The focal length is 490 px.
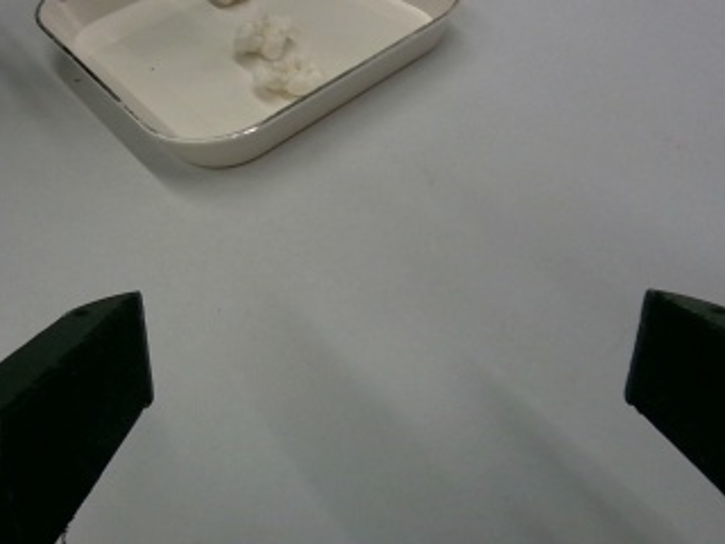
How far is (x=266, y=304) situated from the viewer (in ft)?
0.473

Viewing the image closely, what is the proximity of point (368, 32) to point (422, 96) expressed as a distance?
48 mm

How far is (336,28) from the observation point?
22.3 cm

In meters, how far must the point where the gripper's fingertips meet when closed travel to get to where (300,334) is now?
0.035

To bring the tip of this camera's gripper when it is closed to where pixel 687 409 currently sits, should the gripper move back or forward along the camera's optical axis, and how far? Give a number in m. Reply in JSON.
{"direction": "back", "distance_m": 0.033}

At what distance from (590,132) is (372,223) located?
9.2 cm

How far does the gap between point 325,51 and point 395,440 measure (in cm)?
16.8

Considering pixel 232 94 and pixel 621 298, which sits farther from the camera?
pixel 232 94

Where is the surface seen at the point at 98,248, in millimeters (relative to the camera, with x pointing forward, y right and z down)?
(157, -87, -8)

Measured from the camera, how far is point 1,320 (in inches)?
5.58

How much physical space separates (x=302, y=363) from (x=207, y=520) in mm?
44

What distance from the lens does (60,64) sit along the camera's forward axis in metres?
0.216

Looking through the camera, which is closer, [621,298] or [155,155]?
[621,298]

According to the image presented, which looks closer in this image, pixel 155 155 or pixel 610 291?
pixel 610 291

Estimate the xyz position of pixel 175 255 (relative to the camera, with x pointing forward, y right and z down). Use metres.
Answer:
(0.155, -0.060, -0.005)

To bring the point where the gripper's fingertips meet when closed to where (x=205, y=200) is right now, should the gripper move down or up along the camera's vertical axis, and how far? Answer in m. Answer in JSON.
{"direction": "up", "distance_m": 0.033}

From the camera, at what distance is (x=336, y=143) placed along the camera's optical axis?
0.602 ft

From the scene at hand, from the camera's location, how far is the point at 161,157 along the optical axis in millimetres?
181

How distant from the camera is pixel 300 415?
4.94 inches

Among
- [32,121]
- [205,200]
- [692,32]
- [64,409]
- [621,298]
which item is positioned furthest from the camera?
[692,32]

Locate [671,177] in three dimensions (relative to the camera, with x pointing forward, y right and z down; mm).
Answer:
(172, 105, -32)

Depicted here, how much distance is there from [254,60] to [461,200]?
11.3 centimetres

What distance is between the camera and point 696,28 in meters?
0.223

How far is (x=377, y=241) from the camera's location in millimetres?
157

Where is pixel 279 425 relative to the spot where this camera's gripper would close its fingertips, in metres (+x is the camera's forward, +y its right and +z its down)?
(0.012, -0.025, 0.030)

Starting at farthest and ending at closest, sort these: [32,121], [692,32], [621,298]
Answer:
[692,32]
[32,121]
[621,298]

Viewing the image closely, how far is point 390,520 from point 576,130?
5.96 inches
